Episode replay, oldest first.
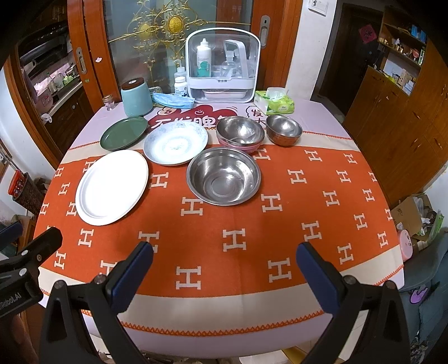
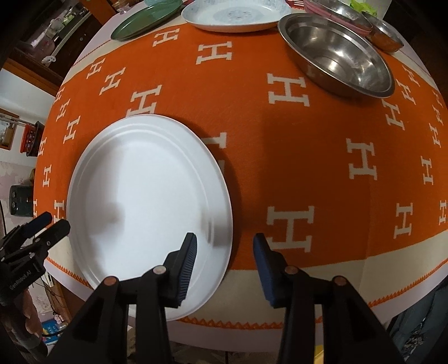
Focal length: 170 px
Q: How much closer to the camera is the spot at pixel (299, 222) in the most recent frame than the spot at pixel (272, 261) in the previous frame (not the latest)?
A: 16 centimeters
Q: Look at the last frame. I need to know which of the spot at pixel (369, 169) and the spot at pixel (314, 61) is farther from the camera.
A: the spot at pixel (369, 169)
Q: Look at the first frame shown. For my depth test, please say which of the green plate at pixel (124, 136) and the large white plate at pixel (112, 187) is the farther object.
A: the green plate
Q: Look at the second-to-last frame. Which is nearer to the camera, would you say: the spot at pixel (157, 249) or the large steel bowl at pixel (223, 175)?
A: the spot at pixel (157, 249)
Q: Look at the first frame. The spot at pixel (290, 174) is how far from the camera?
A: about 42 centimeters
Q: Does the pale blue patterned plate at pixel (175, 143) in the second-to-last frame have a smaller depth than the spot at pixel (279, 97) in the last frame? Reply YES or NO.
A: NO
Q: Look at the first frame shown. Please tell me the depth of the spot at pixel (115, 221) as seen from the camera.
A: about 33 centimeters
